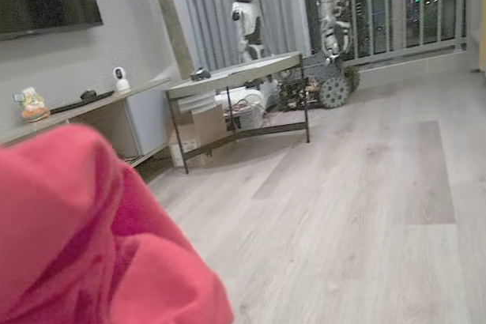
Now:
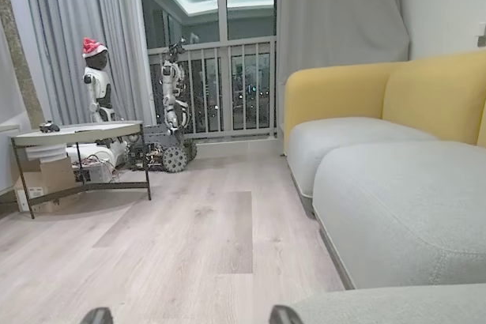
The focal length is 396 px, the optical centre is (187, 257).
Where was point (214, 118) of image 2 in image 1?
[381, 37]
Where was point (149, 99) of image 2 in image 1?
[303, 27]
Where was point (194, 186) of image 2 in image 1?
[360, 121]
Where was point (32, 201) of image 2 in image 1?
[186, 155]
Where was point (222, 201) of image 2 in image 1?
[400, 135]
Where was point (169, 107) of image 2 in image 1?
[328, 31]
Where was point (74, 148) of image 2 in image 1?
[224, 95]
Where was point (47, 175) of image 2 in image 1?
[200, 127]
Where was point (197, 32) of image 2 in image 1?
out of view
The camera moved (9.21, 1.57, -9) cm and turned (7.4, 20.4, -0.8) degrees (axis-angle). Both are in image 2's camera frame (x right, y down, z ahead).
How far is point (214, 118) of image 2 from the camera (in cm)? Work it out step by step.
Same point in image 1: (381, 37)
Lens distortion: small
Corrected for the turn = (381, 37) rotated by (-7.4, -20.4, 0.8) degrees = (223, 118)
Parallax in x = 223 - 214 = 9 px, too small to triangulate
Estimated depth ≈ 395.3 cm
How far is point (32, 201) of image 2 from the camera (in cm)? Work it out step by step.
Same point in image 1: (186, 155)
Lens distortion: small
Corrected for the turn = (186, 155) rotated by (-7.4, -20.4, 0.8) degrees = (42, 203)
Parallax in x = 42 - 32 = 10 px
Pixels from centre = 42 - 187 = -145 px
Depth = (focal length × move right - pixels from centre × move ahead) / parallax = (396 × 9.21 - (-145) × (-9)) / 10 = (3647.16 - 1305) / 10 = 2342.16 / 10 = 234.2 cm
